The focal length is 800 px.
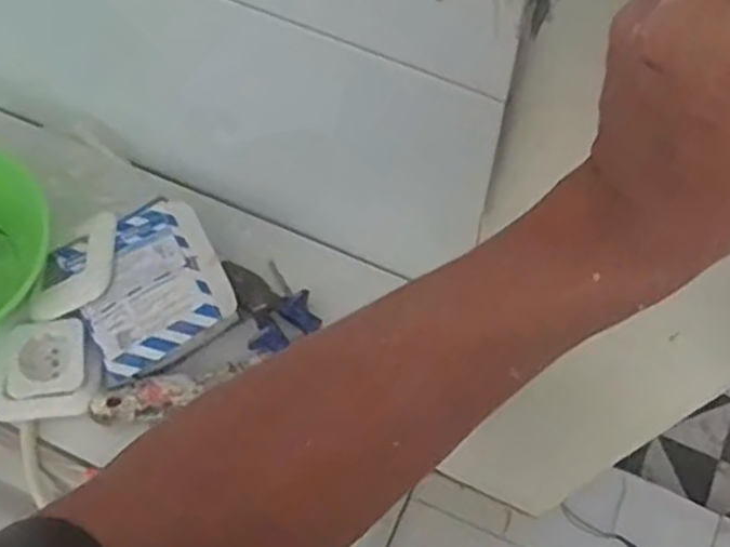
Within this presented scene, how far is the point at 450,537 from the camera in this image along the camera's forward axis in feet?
4.67

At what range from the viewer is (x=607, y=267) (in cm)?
27.0

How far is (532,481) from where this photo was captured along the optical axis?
4.704 feet

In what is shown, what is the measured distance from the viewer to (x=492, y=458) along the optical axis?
1.44 meters

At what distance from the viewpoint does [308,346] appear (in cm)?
31.6

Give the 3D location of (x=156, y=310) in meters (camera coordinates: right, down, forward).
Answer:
(-0.155, 0.028, 0.602)

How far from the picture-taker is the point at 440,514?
1432 millimetres

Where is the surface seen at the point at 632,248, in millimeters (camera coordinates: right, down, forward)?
(89, -9, 266)

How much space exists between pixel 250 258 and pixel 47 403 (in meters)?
0.19

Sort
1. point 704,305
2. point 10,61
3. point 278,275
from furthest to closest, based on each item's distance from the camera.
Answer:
point 704,305 → point 10,61 → point 278,275

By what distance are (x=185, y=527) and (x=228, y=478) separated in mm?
23

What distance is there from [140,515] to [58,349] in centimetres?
36.8

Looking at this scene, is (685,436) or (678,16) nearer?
(678,16)

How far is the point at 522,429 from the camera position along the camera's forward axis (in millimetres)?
1432

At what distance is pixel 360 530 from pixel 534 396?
1150 mm

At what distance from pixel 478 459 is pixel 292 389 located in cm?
118.4

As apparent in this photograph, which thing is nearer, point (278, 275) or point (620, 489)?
point (278, 275)

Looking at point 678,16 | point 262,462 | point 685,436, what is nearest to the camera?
point 678,16

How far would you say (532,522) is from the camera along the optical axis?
4.693 feet

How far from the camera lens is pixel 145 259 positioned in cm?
62.2

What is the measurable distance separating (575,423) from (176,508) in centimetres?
122.0

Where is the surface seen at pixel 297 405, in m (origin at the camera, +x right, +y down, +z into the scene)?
(-0.026, 0.051, 0.307)
